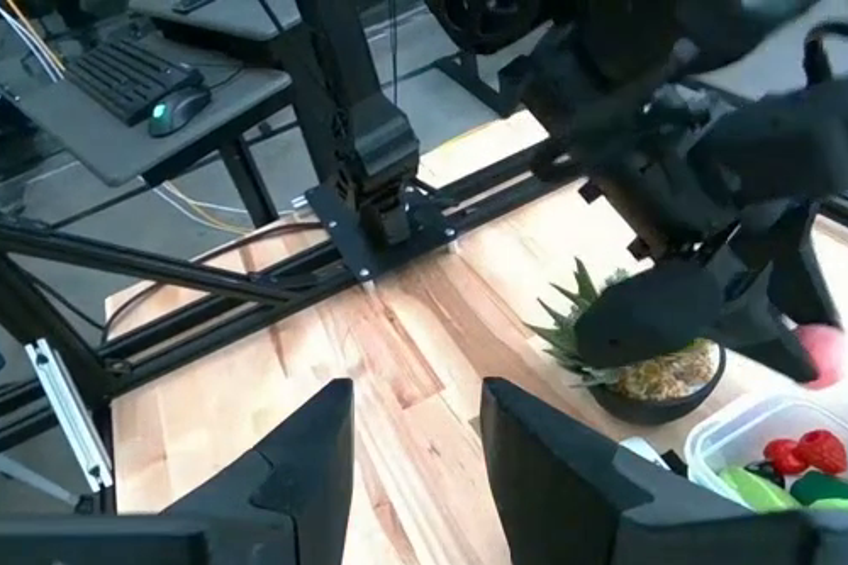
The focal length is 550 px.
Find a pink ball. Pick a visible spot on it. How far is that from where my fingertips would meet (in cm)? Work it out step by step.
Where the fingertips would meet: at (425, 399), depth ≈ 10.9 cm
Pink ball: at (820, 336), depth ≈ 30.1 cm
Forward = object depth − fingertip depth = 30.1 − 10.9 = 19.2 cm
Right of the fingertips ≈ 23.7 cm
Down from the fingertips ≈ -0.1 cm
Straight-line distance = √(forward² + right² + down²) = √(19.2² + 23.7² + (-0.1)²) = 30.5 cm
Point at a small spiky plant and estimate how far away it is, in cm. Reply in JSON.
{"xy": [669, 375], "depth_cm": 39.2}
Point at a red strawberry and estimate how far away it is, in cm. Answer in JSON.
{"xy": [820, 448], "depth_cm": 34.0}
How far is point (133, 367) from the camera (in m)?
0.596
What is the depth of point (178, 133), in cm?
89.9
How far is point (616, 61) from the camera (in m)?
0.262
